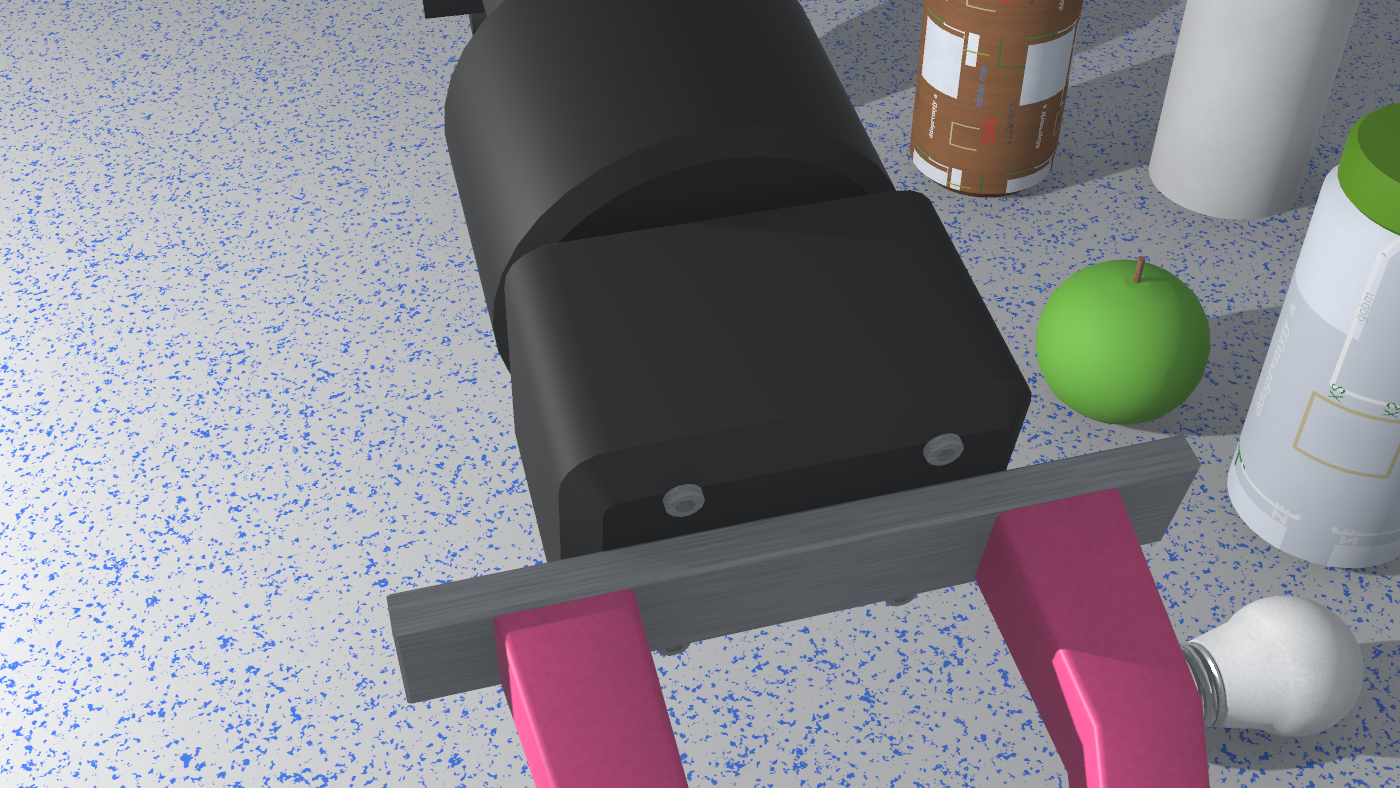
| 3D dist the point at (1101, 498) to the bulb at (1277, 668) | 26.4 centimeters |
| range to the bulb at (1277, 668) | 42.3 centimeters |
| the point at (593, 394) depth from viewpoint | 18.2 centimeters |
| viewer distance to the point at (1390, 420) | 44.4 centimeters |
